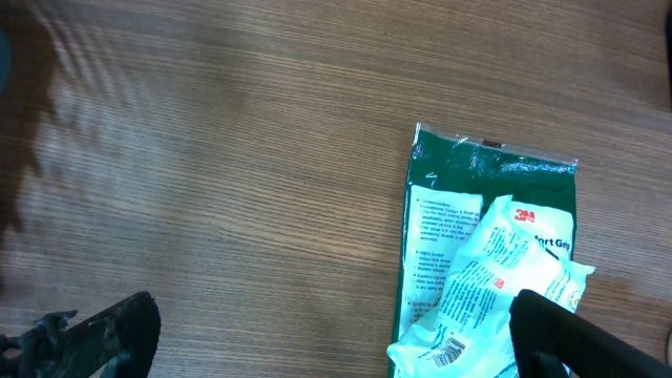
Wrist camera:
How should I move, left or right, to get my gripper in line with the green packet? I'm going with right.
